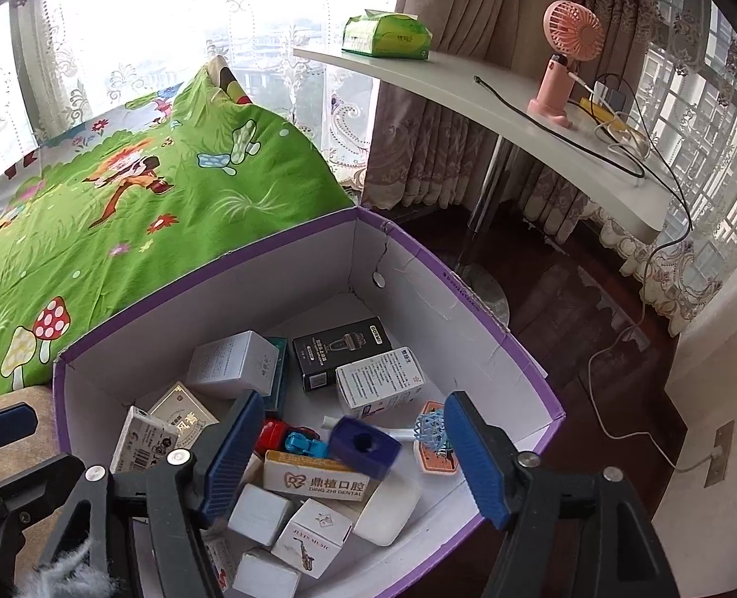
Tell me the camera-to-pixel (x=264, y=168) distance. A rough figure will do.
29 centimetres, roughly.

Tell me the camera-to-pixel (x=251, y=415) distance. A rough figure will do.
10 centimetres, roughly.

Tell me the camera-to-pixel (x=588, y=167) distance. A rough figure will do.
22 centimetres, roughly.

